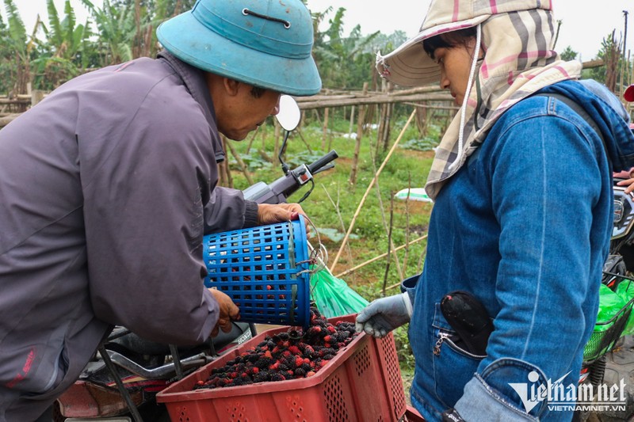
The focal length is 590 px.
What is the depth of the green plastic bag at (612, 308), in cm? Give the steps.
Edge pixels: (616, 291), (597, 324)
Real size ≈ 17.4 cm
Apparent size = √((616 − 597)² + (324 − 291)²) = 38 px
Distance from the camera = focal length × real size ÷ apparent size = 590 × 17.4 ÷ 38 = 270.2 cm
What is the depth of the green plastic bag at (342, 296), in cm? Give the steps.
Edge pixels: (312, 274), (358, 313)
Real size ≈ 30.0 cm
Apparent size = √((358 − 312)² + (313 − 274)²) = 60 px
Distance from the camera = focal length × real size ÷ apparent size = 590 × 30.0 ÷ 60 = 295.0 cm
